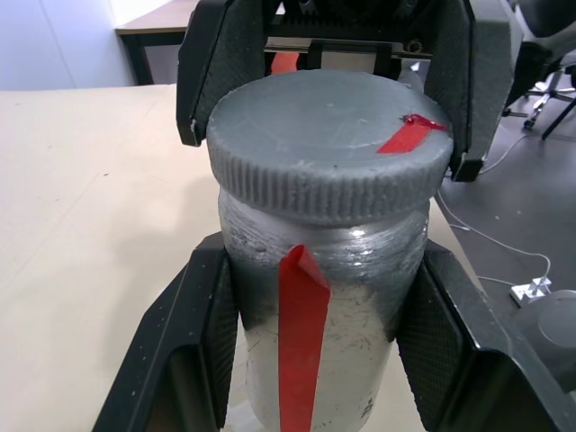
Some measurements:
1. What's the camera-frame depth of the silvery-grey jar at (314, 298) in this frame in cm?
6.5 cm
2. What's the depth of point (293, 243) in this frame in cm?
6.1 cm
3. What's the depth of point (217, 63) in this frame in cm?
7.6 cm
